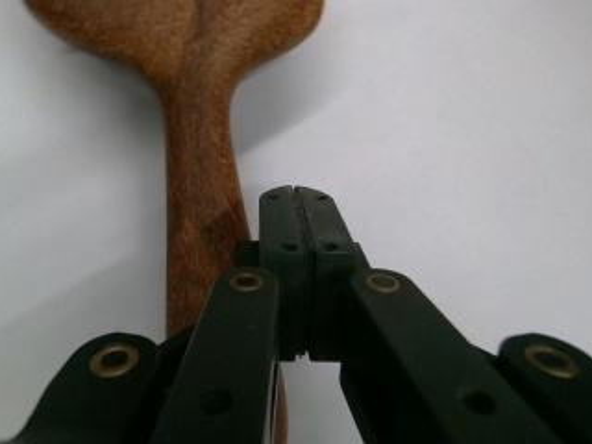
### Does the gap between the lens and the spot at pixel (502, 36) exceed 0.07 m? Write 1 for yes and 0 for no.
1

